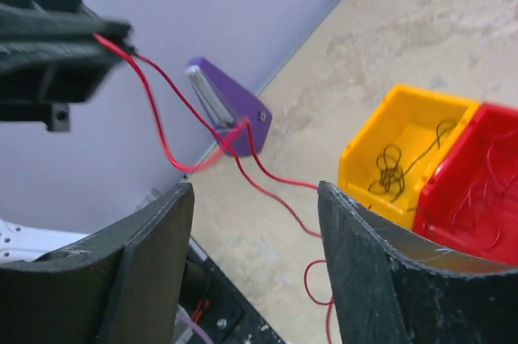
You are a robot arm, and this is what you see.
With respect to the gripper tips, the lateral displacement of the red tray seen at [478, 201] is 275 mm to the right.
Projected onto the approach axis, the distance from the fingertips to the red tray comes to 145 mm.
